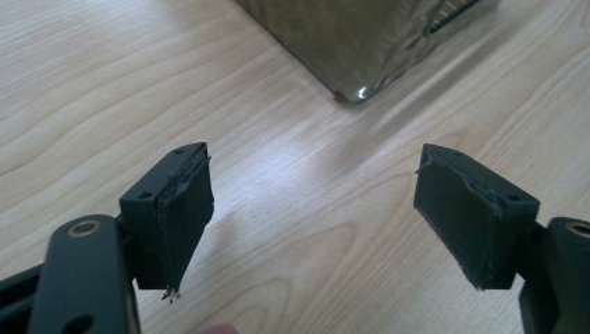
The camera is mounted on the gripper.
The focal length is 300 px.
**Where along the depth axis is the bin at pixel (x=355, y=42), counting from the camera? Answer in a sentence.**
The camera sees the bin at pixel (x=355, y=42) at a depth of 5.2 in.

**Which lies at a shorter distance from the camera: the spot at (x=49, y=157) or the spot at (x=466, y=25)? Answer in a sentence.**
Comparing the spot at (x=49, y=157) and the spot at (x=466, y=25), the smaller distance from the camera belongs to the spot at (x=49, y=157).

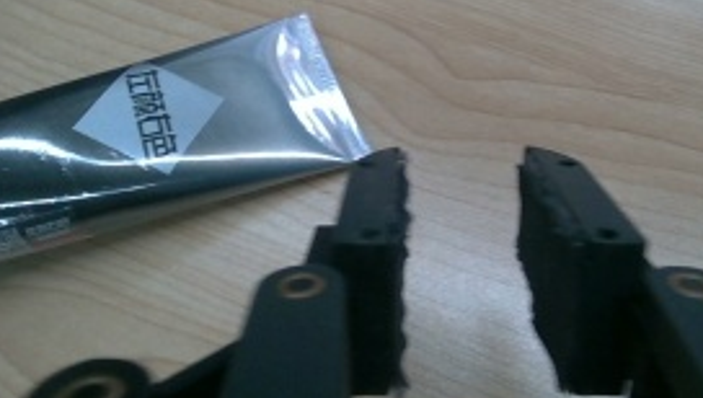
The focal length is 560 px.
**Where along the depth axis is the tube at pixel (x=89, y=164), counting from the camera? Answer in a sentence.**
The camera sees the tube at pixel (x=89, y=164) at a depth of 6.2 in.

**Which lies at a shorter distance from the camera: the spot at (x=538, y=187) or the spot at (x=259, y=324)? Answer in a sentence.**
Comparing the spot at (x=538, y=187) and the spot at (x=259, y=324), the smaller distance from the camera belongs to the spot at (x=259, y=324).

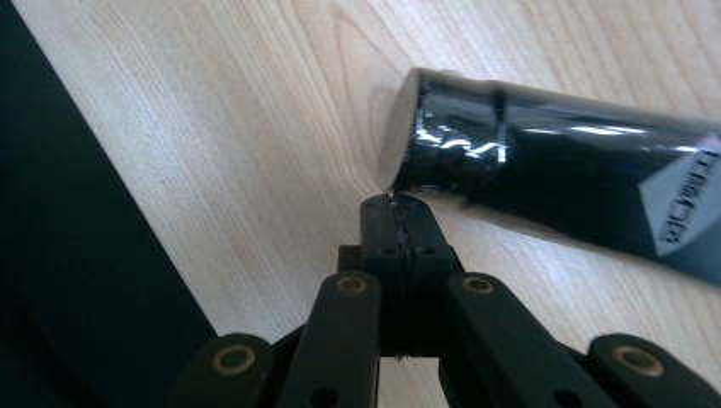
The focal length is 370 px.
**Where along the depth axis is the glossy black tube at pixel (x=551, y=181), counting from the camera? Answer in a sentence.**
The camera sees the glossy black tube at pixel (x=551, y=181) at a depth of 4.1 in.

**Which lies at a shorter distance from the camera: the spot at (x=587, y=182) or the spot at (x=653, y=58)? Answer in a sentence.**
Comparing the spot at (x=587, y=182) and the spot at (x=653, y=58), the smaller distance from the camera belongs to the spot at (x=587, y=182).

